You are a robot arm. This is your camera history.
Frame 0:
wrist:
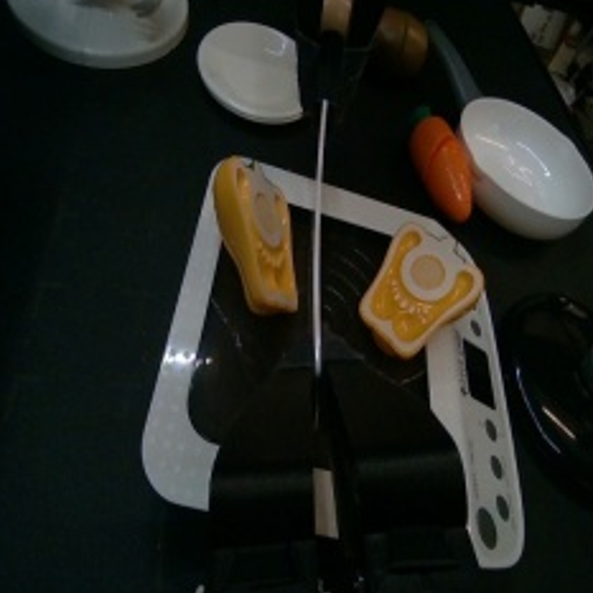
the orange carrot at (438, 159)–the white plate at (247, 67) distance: 0.17 m
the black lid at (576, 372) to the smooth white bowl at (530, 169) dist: 0.18 m
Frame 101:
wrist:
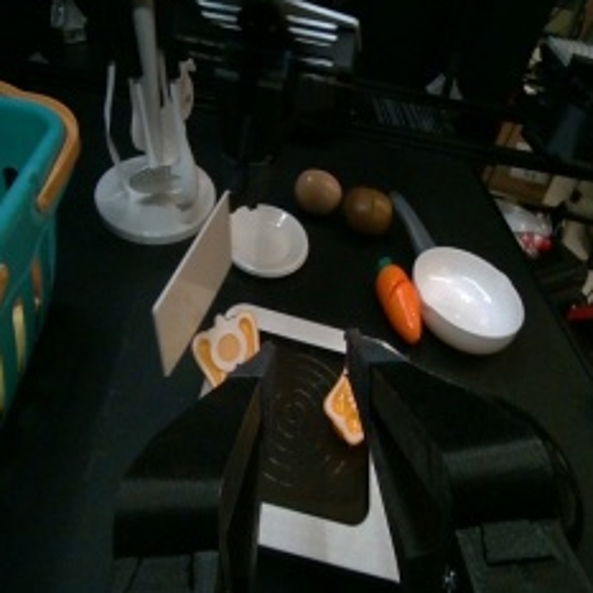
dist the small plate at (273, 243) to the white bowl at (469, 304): 0.24 m
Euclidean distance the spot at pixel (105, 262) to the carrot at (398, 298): 0.32 m
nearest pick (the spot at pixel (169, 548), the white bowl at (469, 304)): the spot at pixel (169, 548)
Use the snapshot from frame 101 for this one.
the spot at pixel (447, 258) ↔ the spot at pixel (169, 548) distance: 0.48 m
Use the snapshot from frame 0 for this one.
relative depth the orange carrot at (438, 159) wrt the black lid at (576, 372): 0.06 m
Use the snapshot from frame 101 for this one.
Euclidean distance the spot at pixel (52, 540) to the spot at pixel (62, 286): 0.20 m
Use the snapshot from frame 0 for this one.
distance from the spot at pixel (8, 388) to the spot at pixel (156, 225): 0.11 m
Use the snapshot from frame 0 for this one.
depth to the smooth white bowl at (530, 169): 0.38 m
